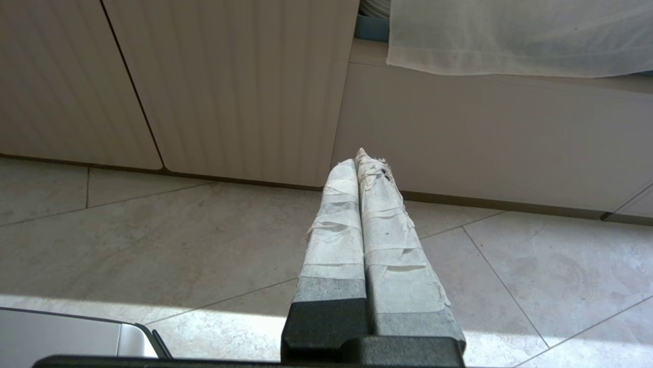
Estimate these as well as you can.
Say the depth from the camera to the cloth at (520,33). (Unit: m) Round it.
0.62 metres
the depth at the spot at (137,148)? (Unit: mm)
811 millimetres
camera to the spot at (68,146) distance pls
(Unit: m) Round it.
0.81 metres
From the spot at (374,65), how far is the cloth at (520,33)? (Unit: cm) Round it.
28 centimetres
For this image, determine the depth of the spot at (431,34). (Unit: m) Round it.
0.61 metres
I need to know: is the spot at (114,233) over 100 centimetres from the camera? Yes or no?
no
